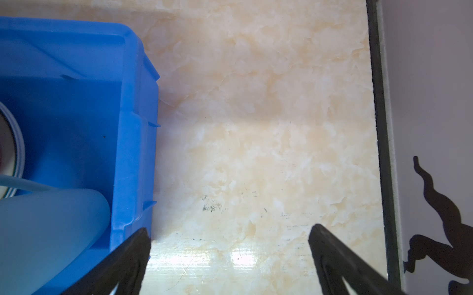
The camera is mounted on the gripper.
Prompt: Give me the depth of the blue bin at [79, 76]. Give it in centimeters.
Response: 22.6

Prompt: What vertical offset, in the gripper frame, lies between the blue bin and the gripper's approach axis? Give it in centimeters. Count down as positive.
Response: -5.9

